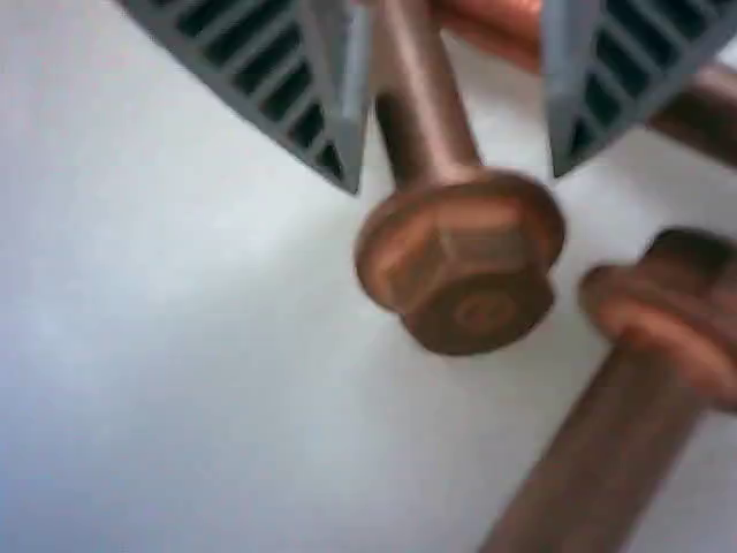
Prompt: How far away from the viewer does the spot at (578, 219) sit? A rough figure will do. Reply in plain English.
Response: 123 mm, roughly.

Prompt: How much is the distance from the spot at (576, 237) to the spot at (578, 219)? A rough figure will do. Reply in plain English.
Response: 5 mm

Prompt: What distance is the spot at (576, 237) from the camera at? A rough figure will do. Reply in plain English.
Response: 125 mm.

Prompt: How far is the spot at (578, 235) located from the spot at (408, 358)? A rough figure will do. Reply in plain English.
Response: It comes to 54 mm.

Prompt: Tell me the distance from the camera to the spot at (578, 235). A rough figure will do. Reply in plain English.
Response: Maybe 125 mm.

